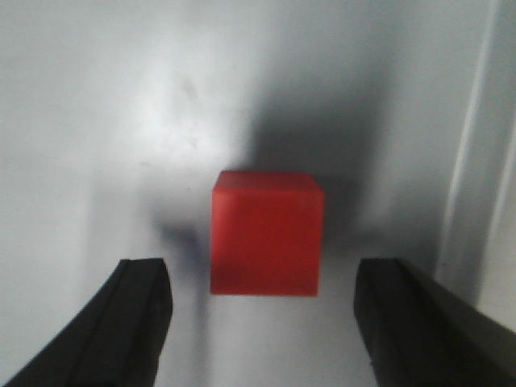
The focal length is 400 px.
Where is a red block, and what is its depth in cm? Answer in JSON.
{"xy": [266, 214], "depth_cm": 12.8}
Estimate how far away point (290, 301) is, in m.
0.17
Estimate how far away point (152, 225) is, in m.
0.17
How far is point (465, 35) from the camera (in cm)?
15.1
